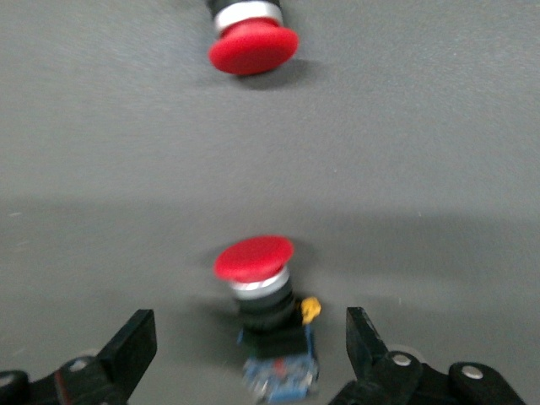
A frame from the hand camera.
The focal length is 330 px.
(1) Can you tell me the distance from the gripper's fingers to the red button near [261, 316] (centimetres)?
Solution: 1.6 cm
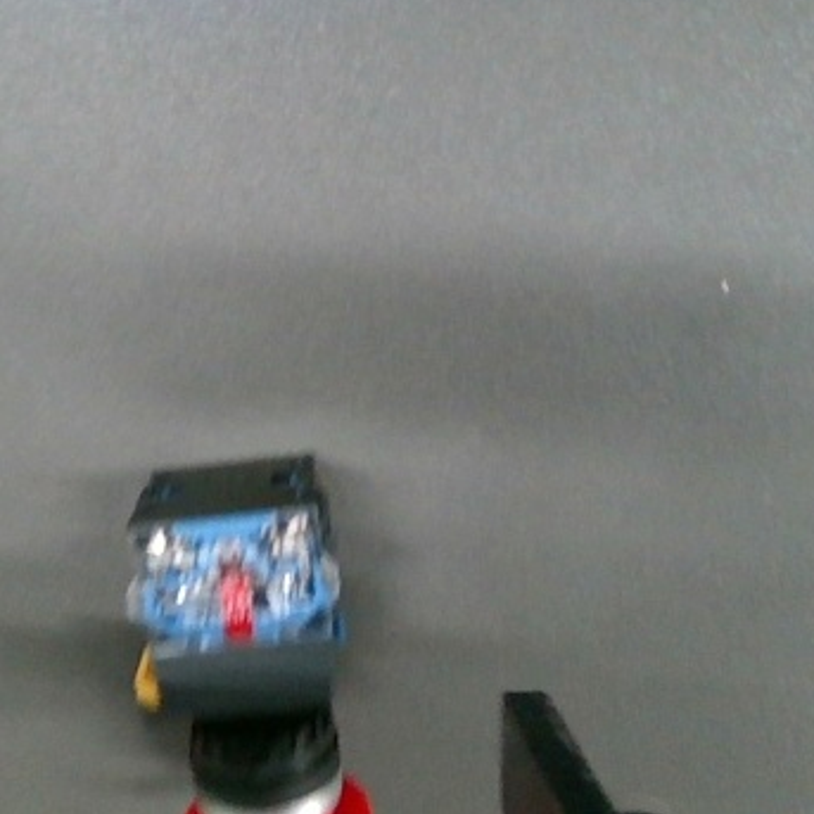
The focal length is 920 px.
(2) Can you tell me the distance from the gripper's fingers to the red-capped button near [245, 615]?
1) 2.8 cm
2) 5.8 cm
Solution: 1
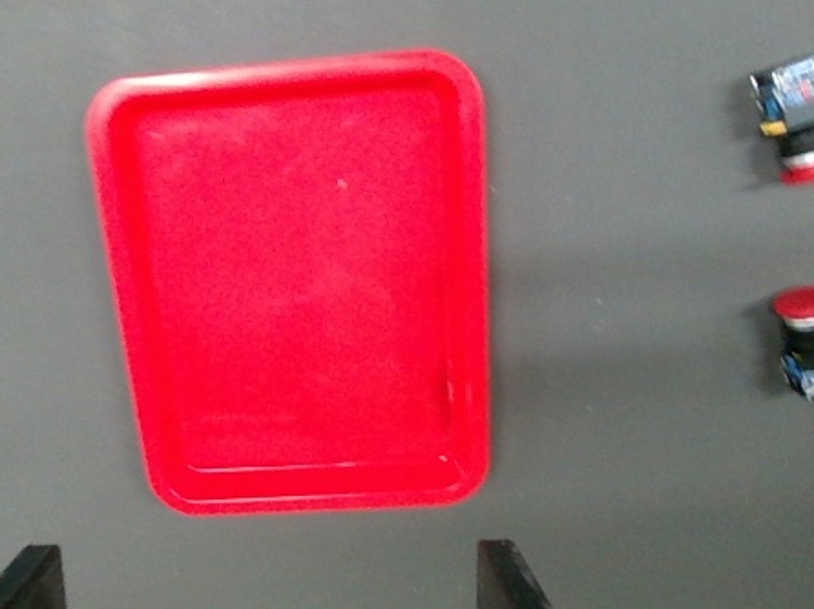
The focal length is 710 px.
(3) Can you tell me the distance from the gripper's fingers to the red tray near [166, 489]?
1) 79.8 cm
2) 42.0 cm
3) 22.1 cm
Solution: 2
